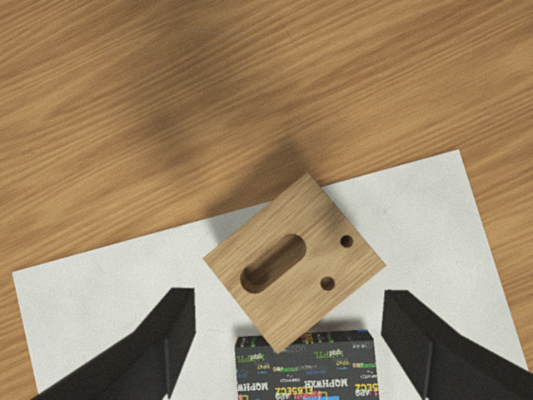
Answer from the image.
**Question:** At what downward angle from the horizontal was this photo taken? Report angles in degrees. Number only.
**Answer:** 86

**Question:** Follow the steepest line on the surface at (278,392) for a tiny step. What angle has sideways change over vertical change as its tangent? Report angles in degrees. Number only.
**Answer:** 90

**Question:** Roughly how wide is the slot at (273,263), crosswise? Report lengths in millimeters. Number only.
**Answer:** 18

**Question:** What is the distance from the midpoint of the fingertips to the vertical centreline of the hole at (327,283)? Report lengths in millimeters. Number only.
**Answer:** 24

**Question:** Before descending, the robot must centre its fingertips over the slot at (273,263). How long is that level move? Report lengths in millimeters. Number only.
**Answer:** 12

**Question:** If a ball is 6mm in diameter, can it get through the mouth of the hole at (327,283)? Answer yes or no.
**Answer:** yes

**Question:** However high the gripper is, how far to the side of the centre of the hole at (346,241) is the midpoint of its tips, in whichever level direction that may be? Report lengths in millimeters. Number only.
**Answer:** 42

